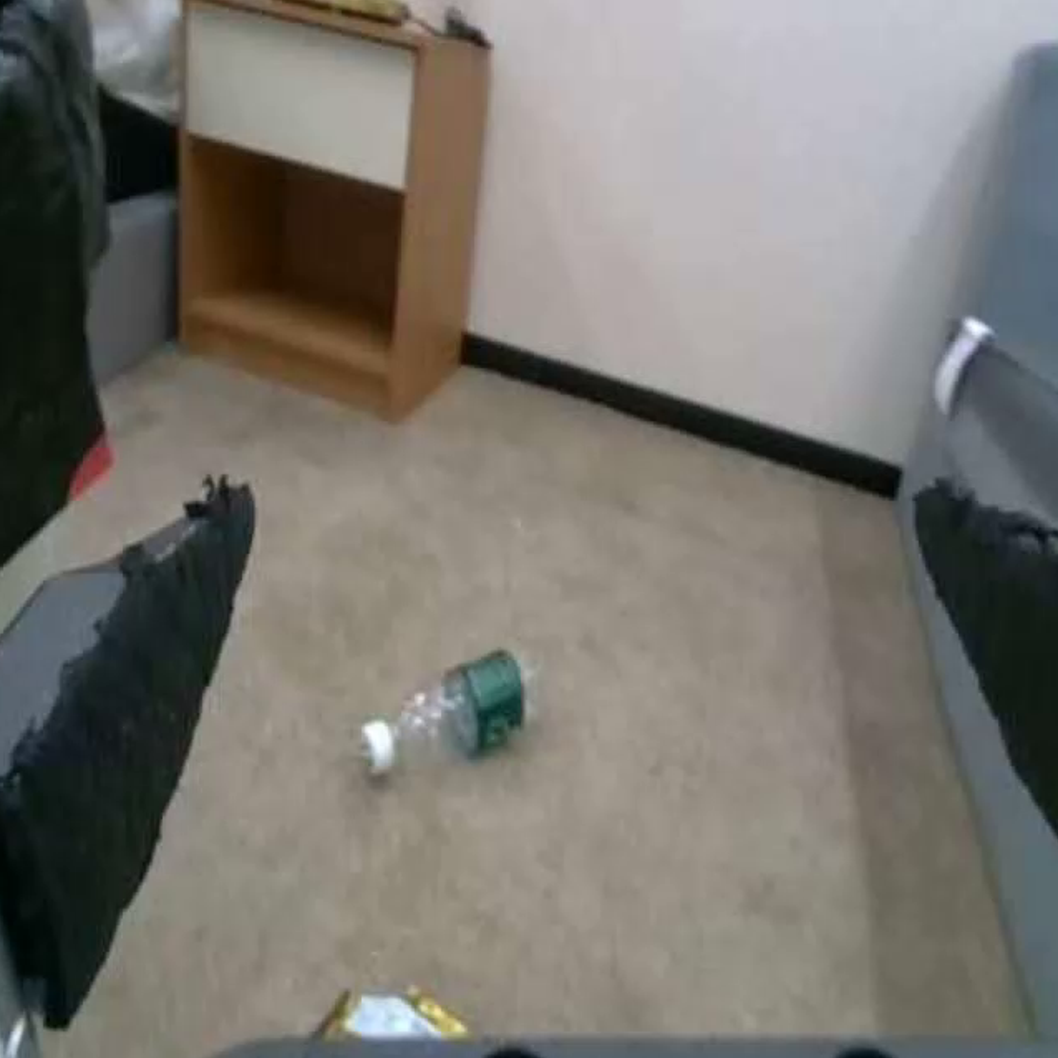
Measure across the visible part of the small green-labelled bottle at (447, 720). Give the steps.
Physical size: about 16.5 cm
Edges: (363, 756), (533, 684)
Size in the image = sqrt((533 - 363)^2 + (756 - 684)^2) = 185 px
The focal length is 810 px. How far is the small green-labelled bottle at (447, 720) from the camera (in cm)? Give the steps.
Distance from the camera = focal length * physical size / size in the image = 810 * 16.5 / 185 = 72.2 cm
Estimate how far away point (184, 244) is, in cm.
132.2
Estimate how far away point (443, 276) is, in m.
1.412
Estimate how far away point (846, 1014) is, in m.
0.610
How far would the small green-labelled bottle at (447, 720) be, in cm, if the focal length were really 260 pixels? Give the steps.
Distance from the camera = focal length * physical size / size in the image = 260 * 16.5 / 185 = 23.2 cm
